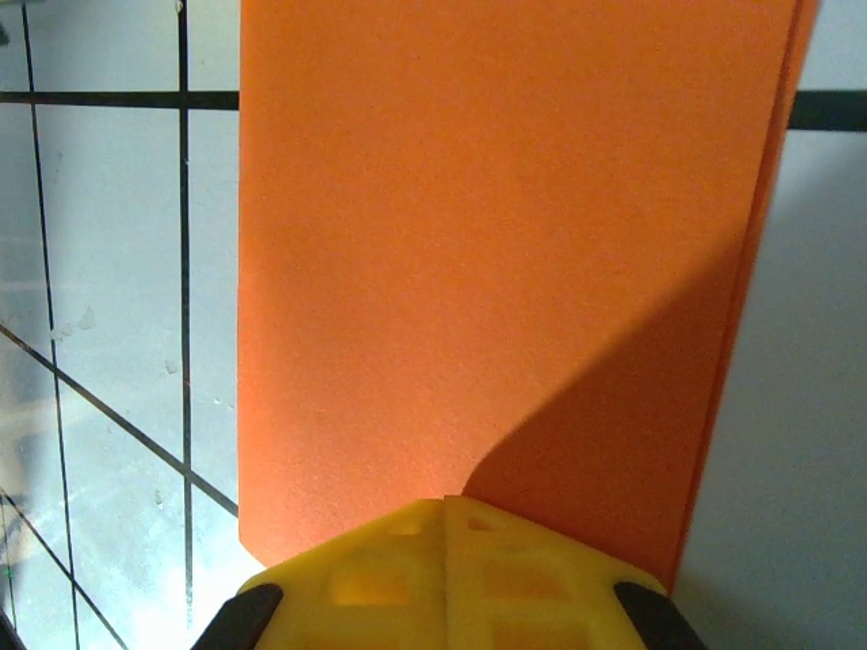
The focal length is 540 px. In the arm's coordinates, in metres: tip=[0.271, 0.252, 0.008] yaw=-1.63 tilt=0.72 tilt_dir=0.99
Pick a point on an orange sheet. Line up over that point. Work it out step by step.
Orange sheet: at (504, 199)
Where the gripper would land: (451, 523)
Offset right in the picture ≈ 0.012 m
Offset up in the picture ≈ 0.055 m
Picture right, in the arm's axes = (cos(yaw), sin(yaw)) = (cos(-1.63), sin(-1.63)) = (-0.059, -0.998)
Picture up, in the arm's axes = (-sin(yaw), cos(yaw)) = (0.998, -0.059)
Move = offset right × picture right + offset up × picture up = 0.012 × (-0.059, -0.998) + 0.055 × (0.998, -0.059) = (0.054, -0.015) m
Goal = tip + move = (0.271, 0.252) + (0.054, -0.015) = (0.325, 0.237) m
Length of the move = √(0.054² + (-0.015)²) = 0.056 m
Lined up before the move (within 0.02 m)? 0.056 ≥ 0.02, so no
